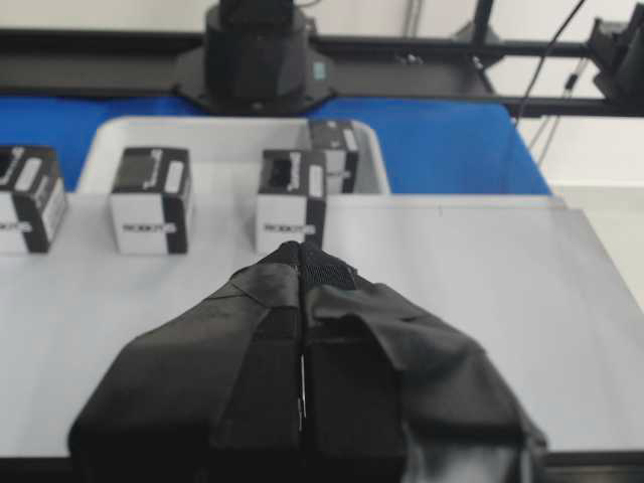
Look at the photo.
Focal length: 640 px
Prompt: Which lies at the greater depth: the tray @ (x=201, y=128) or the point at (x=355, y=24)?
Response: The point at (x=355, y=24), by depth.

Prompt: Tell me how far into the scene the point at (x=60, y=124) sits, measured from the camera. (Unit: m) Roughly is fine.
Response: Its depth is about 0.71 m.

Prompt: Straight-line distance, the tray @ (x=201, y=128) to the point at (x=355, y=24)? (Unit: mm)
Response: That's roughly 997 mm.

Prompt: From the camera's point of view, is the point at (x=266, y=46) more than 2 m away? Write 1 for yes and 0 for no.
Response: 0

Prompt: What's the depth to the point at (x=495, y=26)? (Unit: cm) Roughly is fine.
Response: It's roughly 162 cm from the lens.

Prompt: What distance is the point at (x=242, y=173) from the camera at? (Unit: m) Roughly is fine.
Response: The depth is 0.66 m.

